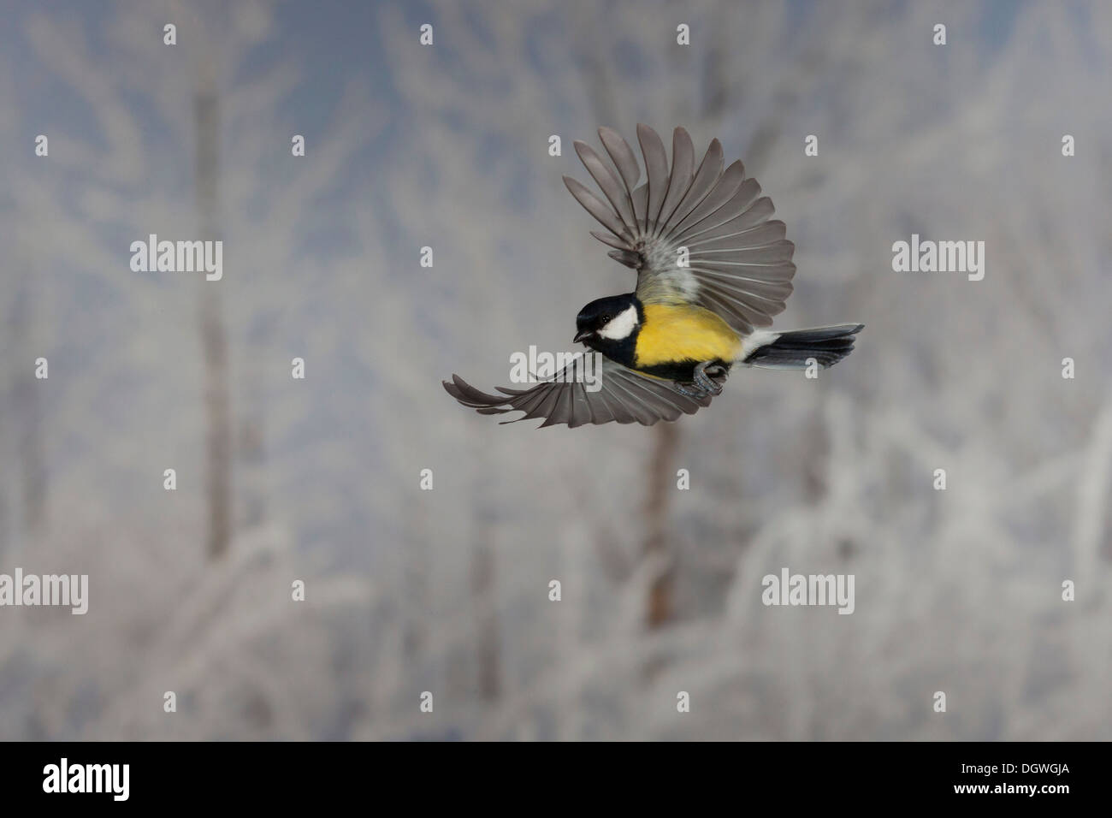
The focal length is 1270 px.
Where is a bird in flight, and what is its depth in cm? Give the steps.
Position in the image: (673, 292)
Edge pixels: (579, 425), (749, 178)
Size in the image = √((749 − 579)² + (425 − 178)²) = 300 px
Physical size ≈ 14.0 cm
Distance from the camera = focal length × physical size / size in the image = 1270 × 14.0 / 300 = 59.3 cm
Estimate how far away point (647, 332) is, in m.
0.594
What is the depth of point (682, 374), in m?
0.605
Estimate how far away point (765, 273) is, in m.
0.582
